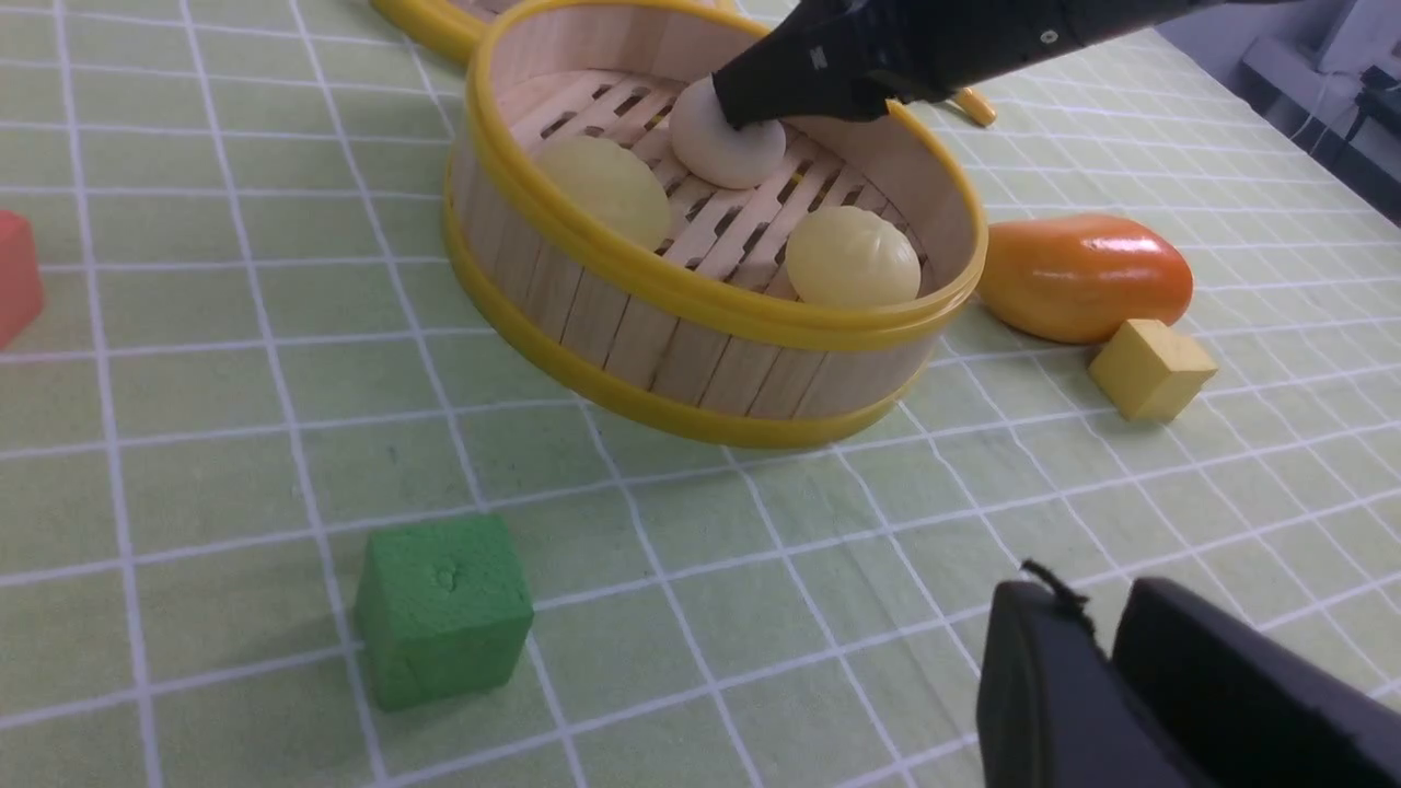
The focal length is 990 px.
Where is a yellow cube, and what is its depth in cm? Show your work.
Position in the image: (1150, 370)
Edge pixels: (1112, 338), (1188, 403)
Size in the image = sqrt((1188 - 1112)**2 + (403 - 338)**2) = 100 px
Real size ~ 4.7 cm
Depth = focal length * real size / size in the image = 990 * 4.7 / 100 = 46.5 cm
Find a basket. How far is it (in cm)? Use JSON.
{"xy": [673, 332], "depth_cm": 33.1}
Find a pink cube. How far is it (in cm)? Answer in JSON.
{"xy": [22, 286], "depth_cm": 28.9}
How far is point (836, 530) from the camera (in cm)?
35.5
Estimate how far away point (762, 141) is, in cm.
42.9
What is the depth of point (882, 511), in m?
0.37
